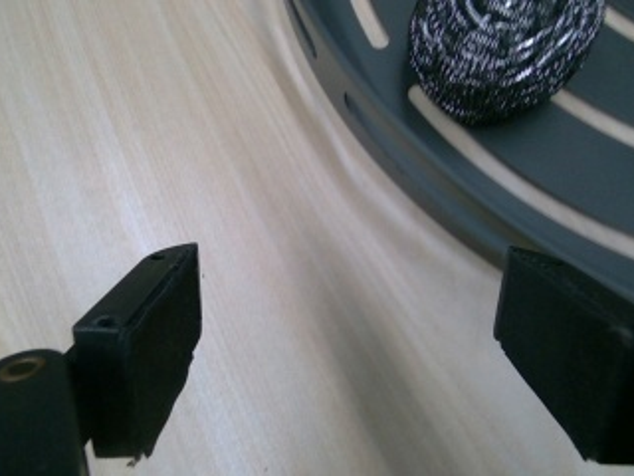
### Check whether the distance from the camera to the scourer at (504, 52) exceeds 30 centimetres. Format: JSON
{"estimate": false}

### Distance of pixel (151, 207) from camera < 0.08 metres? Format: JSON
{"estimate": false}

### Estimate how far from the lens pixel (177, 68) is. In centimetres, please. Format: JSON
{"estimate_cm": 18.5}

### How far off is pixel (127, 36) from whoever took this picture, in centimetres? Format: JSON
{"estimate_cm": 19.0}

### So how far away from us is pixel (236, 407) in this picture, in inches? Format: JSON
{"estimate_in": 6.1}

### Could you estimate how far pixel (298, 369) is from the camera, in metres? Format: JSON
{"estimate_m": 0.156}

